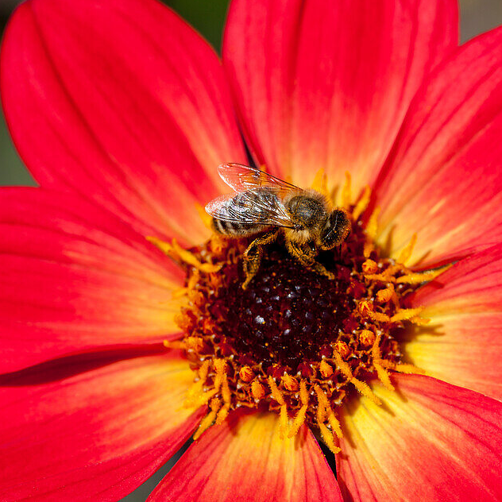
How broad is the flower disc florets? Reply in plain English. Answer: The estimated width of the flower disc florets is 0.023 m.
